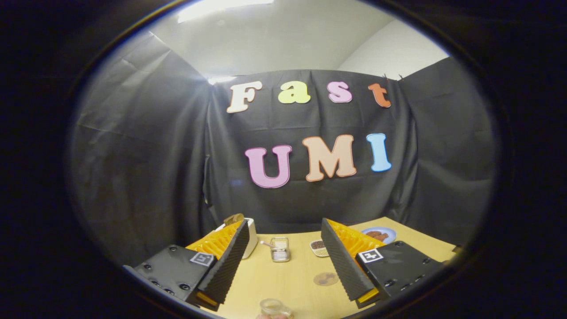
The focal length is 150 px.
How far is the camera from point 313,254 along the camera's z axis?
48.7 centimetres

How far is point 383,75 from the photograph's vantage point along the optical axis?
112.5 centimetres

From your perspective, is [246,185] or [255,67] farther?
[255,67]

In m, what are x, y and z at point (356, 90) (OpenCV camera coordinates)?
(0.563, -0.696, 0.937)

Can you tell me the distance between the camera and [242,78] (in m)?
0.94

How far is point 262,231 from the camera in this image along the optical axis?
851 millimetres

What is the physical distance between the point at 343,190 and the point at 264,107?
815 mm

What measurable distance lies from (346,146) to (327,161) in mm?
171

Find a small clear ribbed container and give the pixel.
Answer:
(280,249)

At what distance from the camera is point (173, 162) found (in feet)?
2.12

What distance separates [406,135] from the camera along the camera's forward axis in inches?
35.29

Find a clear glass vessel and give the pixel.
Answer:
(274,307)

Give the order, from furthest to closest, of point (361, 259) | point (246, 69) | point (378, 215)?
point (246, 69) > point (378, 215) > point (361, 259)

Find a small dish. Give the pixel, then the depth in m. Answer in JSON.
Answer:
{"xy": [319, 248], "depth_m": 0.510}

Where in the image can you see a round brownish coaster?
[325,279]

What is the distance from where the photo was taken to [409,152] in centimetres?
88.6

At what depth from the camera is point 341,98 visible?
36.53 inches

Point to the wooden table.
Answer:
[292, 283]

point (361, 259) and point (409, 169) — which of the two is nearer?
point (361, 259)

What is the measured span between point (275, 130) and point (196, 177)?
621mm

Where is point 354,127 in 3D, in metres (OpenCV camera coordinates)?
(0.465, -0.301, 0.905)

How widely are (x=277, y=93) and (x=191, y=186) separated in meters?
0.93
